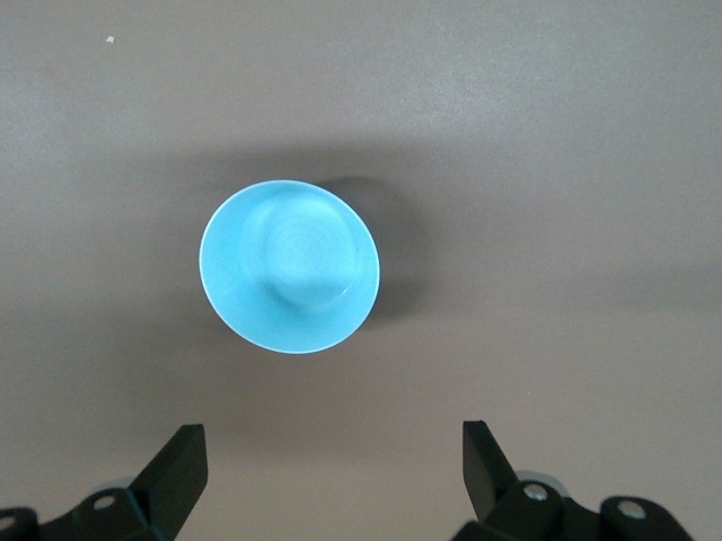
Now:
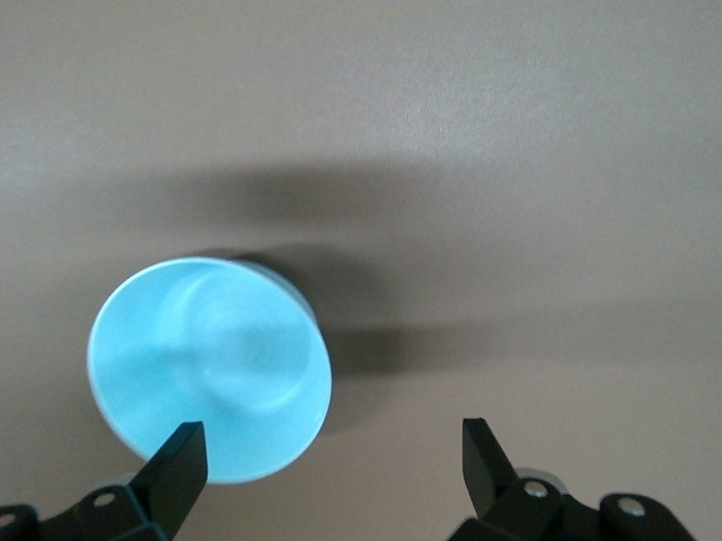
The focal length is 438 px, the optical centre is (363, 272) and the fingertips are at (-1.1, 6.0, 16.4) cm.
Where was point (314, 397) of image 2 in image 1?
[355, 303]
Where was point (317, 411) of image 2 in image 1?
[358, 314]
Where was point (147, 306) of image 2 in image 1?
[236, 225]
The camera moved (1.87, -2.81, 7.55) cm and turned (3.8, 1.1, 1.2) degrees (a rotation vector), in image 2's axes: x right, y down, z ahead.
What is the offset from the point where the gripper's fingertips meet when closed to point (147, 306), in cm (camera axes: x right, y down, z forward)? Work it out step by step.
Match in image 1: (236, 225)
Lens distortion: small
Corrected for the turn = (236, 225) rotated by (-3.8, -1.1, -1.2) degrees = (227, 257)
Shift in x = 227 - 147 = 80 px
Pixels from centre = 227 - 363 = -136 px
Depth = (focal length · move right - pixels from centre · move ahead) / shift = (438 · 1.87 - (-136) · 7.55) / 80 = (819.06 - (-1026.8)) / 80 = 1845.86 / 80 = 23.1 cm
Right of the camera = (x - centre x) · depth / focal length = (147 - 363) · 23.1 / 438 = -11.4 cm
Down from the camera = (y - centre y) · depth / focal length = (306 - 272) · 23.1 / 438 = 1.8 cm
Offset = (right, down, depth) - fingertips = (-11.4, 1.8, 23.1) - (-1.1, 6.0, 16.4) = (-10.3, -4.2, 6.7) cm
Between the fingers? no
